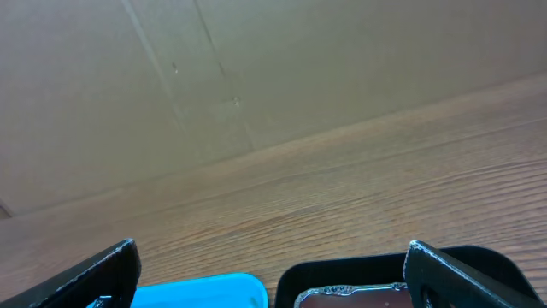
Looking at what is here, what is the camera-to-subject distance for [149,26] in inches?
22.56

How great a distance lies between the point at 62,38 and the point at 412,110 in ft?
2.525

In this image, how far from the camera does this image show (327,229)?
358 mm

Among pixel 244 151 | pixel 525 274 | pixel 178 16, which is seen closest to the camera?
pixel 525 274

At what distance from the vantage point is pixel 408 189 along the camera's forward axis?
0.372 meters

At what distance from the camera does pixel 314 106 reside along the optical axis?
60.8 cm

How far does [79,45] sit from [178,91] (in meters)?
0.237

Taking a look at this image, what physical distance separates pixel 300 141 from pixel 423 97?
27.3cm

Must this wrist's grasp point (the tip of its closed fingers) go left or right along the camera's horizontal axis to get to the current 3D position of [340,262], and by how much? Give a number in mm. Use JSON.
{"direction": "right", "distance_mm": 65}

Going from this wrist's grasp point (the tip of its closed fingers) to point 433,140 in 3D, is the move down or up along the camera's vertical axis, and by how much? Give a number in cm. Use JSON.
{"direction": "up", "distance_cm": 5.4}

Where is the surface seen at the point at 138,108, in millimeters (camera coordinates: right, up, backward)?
(-314, 105, -655)

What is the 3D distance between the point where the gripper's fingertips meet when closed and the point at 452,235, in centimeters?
27.8

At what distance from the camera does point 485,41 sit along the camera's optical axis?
0.520 metres

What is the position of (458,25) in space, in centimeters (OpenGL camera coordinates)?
(35.1, 23.8, -51.3)

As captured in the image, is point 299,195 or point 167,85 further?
point 167,85

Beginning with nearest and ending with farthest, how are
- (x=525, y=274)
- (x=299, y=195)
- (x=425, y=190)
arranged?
1. (x=525, y=274)
2. (x=425, y=190)
3. (x=299, y=195)

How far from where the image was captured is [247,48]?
571mm

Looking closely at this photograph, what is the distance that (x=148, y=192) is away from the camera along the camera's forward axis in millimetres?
661

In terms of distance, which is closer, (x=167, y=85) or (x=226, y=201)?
(x=226, y=201)

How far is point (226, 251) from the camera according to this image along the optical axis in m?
0.387

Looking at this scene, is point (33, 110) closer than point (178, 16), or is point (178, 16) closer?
point (178, 16)

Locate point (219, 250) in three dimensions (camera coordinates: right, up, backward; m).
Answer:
(-0.074, -0.139, -0.394)

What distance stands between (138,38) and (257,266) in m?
0.527

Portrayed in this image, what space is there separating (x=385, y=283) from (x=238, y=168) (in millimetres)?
408

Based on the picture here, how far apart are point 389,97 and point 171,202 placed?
507 millimetres

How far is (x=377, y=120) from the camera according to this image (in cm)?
58.6

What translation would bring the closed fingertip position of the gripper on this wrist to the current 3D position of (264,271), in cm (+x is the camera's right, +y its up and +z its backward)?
(-0.8, -10.8, -23.7)
